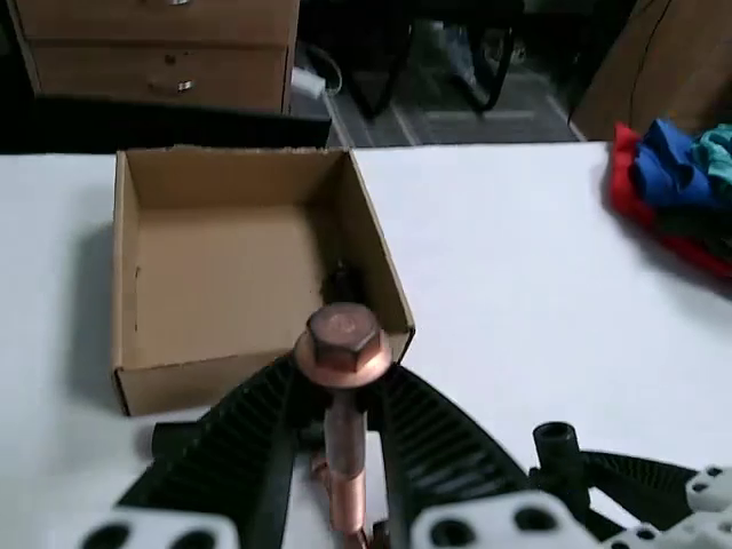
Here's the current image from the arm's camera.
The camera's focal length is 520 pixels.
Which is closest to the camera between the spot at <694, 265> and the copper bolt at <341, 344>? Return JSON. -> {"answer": "copper bolt at <341, 344>"}
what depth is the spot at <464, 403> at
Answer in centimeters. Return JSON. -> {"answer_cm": 32.9}
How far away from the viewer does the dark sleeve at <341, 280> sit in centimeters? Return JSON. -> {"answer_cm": 36.8}
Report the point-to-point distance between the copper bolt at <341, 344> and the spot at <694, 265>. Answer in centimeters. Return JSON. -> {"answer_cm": 48.3}
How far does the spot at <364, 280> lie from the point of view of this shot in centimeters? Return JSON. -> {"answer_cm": 37.3}
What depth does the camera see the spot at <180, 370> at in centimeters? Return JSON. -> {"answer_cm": 26.5}
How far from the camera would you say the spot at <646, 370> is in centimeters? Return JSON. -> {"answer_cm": 38.0}
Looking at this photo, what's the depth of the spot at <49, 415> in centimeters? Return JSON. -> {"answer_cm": 27.4}
